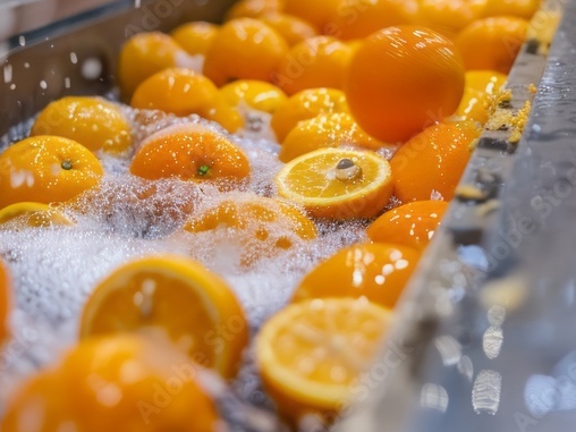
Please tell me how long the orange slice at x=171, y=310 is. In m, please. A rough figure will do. roughly 0.06 m
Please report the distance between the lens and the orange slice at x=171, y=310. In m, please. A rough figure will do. roughly 0.46 m
